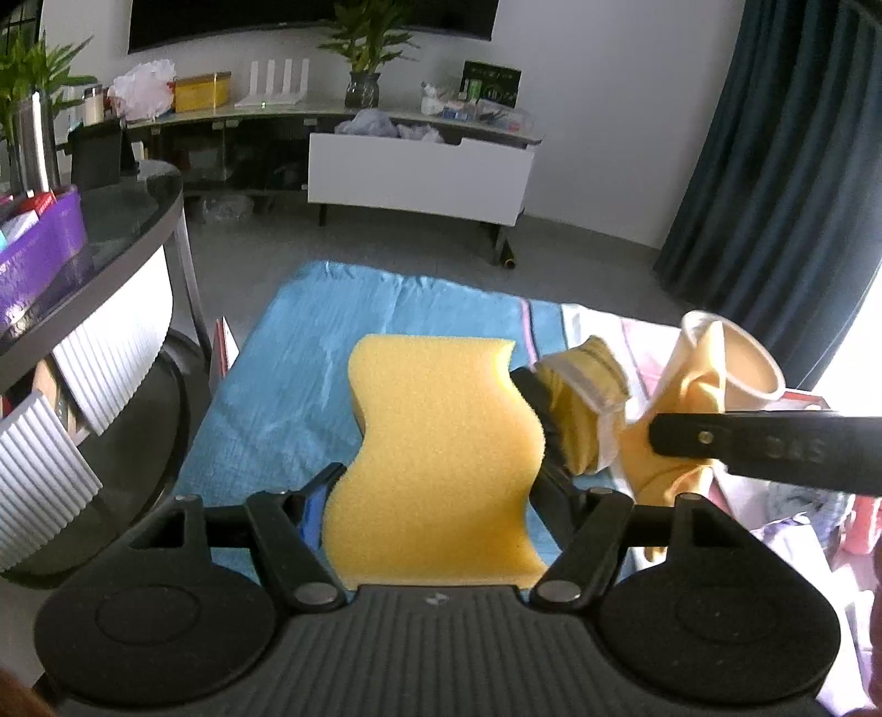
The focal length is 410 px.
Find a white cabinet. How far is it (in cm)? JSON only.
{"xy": [419, 177], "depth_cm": 87.9}
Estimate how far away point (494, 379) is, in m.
0.133
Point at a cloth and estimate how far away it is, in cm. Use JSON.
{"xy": [656, 464], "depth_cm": 15.2}
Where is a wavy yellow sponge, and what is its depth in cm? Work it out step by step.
Pixel: (441, 419)
Opposite edges: (352, 462), (540, 460)
Apparent span = √((540 − 352)² + (462 − 460)²) = 188 px
Real span ≈ 5.3 cm
Distance = focal length × real span ÷ apparent span = 410 × 5.3 ÷ 188 = 11.6 cm
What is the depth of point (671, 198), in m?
1.241
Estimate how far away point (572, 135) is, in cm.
113.2
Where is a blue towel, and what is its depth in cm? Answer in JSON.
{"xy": [309, 364], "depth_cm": 26.8}
